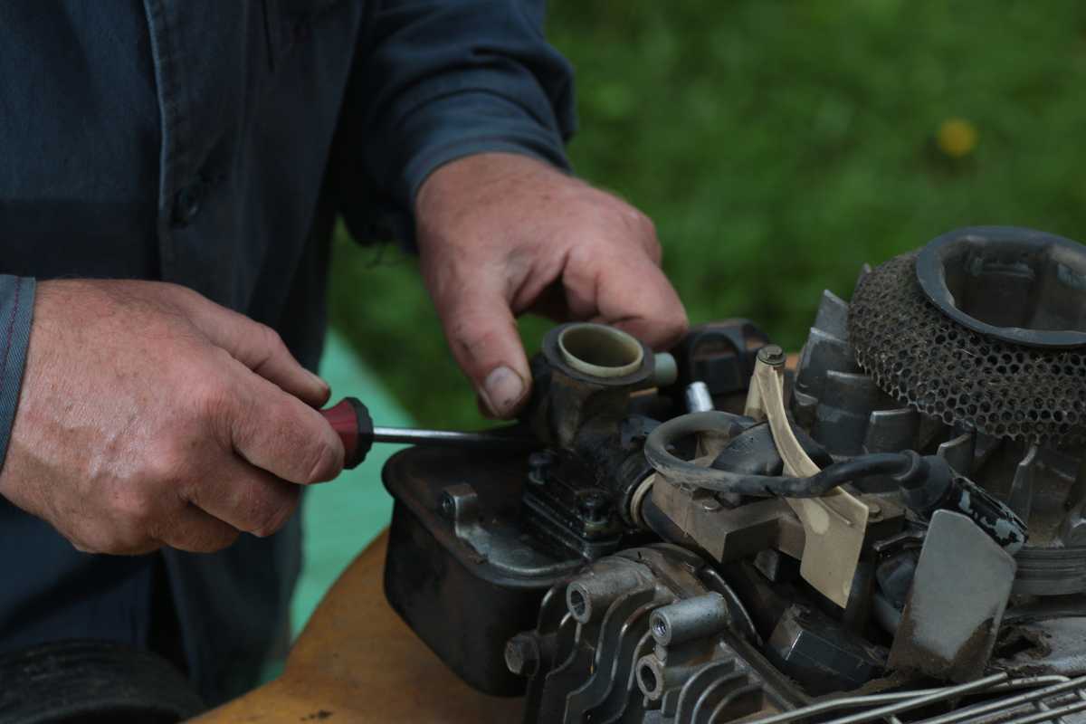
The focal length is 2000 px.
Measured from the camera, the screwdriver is 76 cm away.
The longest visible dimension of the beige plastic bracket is 9 cm.
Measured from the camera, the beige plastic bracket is 66 cm away.
